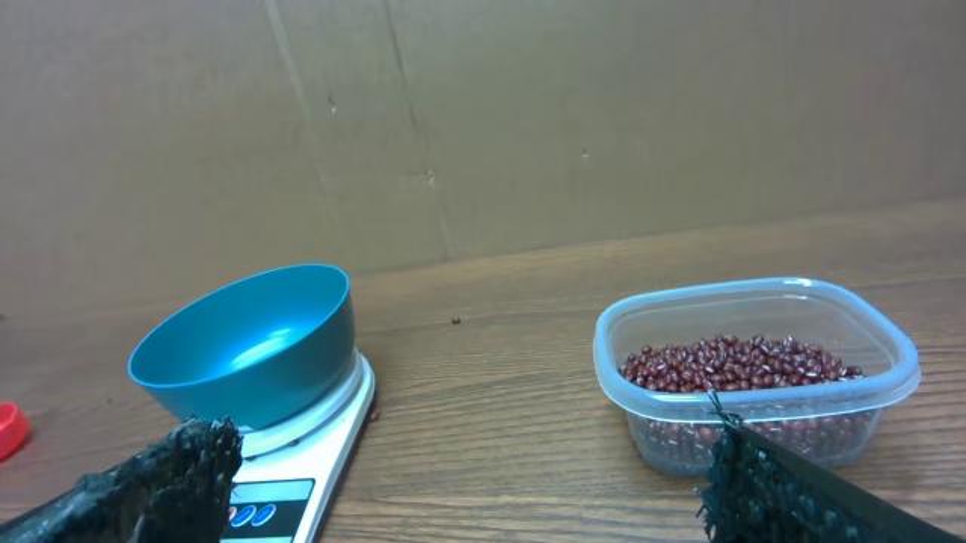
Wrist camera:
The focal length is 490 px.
In the plane normal to the approach direction, the tool must move to align with the white scale near column 287, row 490 by 13 cm left and 19 cm down.
Measured left/right from the fingertips, the blue bowl near column 246, row 346 sits 21 cm left.
Looking down the gripper's axis, the fingertips are behind the white scale near column 287, row 490 by 16 cm.
